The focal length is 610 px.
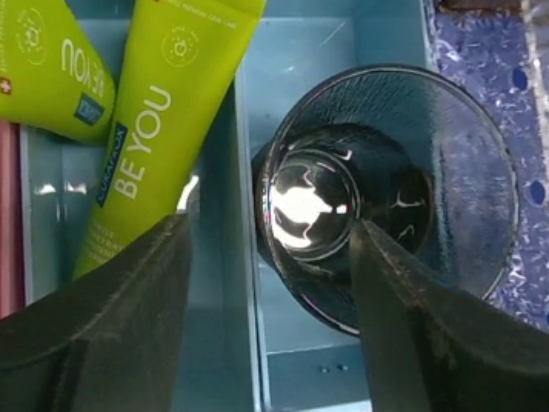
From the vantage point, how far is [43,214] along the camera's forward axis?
0.719 feet

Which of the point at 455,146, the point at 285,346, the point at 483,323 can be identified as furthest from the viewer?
the point at 285,346

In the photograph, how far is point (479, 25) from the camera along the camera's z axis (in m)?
0.231

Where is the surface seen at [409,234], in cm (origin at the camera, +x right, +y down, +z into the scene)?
(5.1, 1.0, 22.9)

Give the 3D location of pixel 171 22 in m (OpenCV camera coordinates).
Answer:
(-0.035, -0.063, 0.204)

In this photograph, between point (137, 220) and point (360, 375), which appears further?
point (360, 375)

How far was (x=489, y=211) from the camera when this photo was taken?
19.3 cm

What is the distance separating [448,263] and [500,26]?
3.86 inches

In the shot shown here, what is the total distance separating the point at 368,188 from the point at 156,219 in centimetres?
9.1

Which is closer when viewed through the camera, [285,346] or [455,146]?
[455,146]

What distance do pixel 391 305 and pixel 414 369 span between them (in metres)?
0.017

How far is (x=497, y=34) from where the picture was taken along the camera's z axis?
232mm

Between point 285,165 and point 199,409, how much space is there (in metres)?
0.106

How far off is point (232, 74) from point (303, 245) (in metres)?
0.089

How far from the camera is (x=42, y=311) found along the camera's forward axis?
3.52 inches

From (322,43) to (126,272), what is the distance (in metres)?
0.212

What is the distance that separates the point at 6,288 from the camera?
0.622ft

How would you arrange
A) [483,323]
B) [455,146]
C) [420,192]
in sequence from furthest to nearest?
[420,192] > [455,146] > [483,323]

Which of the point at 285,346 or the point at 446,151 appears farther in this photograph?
the point at 285,346

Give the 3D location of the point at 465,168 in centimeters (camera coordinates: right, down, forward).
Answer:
(6.4, -1.3, 20.1)

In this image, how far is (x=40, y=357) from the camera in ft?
0.214

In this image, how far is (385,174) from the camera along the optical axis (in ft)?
0.795

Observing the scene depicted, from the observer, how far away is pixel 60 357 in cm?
6.8
